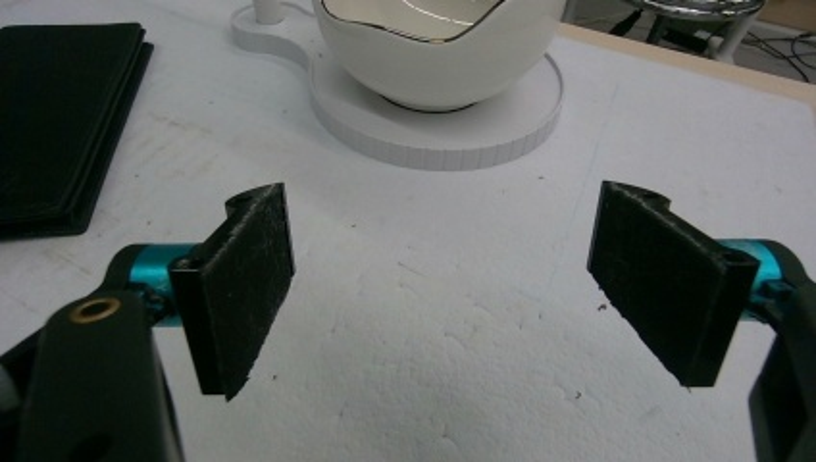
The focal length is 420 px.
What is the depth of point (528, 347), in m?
0.167
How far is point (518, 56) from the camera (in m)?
0.200
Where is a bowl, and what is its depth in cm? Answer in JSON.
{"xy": [437, 52], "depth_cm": 18.8}
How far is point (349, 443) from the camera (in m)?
0.142
